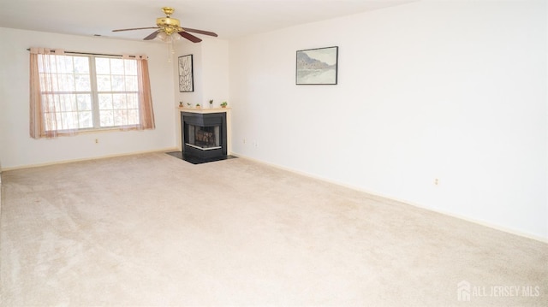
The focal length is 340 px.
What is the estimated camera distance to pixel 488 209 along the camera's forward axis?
352 centimetres

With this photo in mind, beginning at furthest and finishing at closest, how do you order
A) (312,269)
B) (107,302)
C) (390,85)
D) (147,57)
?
(147,57), (390,85), (312,269), (107,302)

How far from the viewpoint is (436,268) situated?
8.70 feet

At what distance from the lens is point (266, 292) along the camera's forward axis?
2.37 meters

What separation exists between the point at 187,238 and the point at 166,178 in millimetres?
2328

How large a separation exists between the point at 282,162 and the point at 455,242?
332 centimetres

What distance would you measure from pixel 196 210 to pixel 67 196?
1881 mm

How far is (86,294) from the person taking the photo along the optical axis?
231cm

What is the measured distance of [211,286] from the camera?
2.42 meters

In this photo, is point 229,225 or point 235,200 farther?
point 235,200

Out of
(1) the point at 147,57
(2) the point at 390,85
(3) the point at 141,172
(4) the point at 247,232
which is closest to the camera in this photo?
(4) the point at 247,232

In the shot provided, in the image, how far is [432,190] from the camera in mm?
3945

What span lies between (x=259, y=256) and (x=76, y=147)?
5279 mm

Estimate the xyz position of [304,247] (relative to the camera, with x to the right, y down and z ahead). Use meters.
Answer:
(0.27, 0.84, 3.02)

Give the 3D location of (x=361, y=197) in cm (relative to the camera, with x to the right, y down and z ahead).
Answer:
(114, 58, 441)

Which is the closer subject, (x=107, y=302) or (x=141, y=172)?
(x=107, y=302)

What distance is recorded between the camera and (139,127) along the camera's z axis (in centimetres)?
719

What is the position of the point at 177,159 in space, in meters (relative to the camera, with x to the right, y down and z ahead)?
(-1.91, 0.12, 6.73)

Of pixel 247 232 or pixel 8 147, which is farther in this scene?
pixel 8 147

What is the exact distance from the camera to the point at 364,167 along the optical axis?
4660 millimetres

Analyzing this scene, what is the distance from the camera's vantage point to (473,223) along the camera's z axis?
3.57 m

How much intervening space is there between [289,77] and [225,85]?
6.18 feet

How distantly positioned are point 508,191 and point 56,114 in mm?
6974
